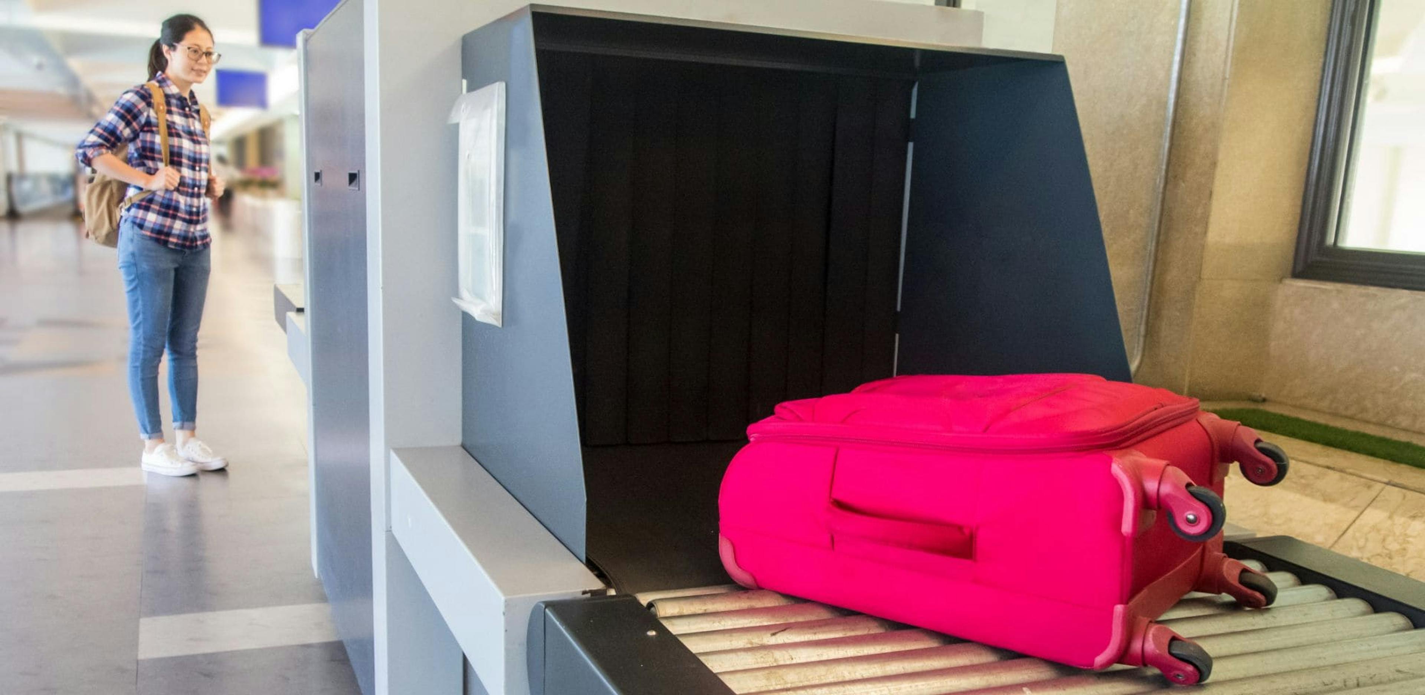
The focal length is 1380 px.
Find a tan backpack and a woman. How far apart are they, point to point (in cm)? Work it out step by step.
Tan backpack: at (114, 188), depth ≈ 453.8 cm
Woman: at (166, 237), depth ≈ 449.6 cm
Difference in the image plane ≈ 24.7 cm
Depth difference = 453.8 - 449.6 = 4.2 cm
Straight-line distance = √(difference in the image plane² + depth difference²) = √(24.7² + 4.2²) = 25.1 cm
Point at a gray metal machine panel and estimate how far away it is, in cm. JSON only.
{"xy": [534, 312], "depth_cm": 188.3}
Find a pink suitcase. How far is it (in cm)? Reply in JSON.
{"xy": [998, 511], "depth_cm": 162.4}
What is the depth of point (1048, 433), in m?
1.60
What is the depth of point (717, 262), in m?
2.74
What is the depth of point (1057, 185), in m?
2.27
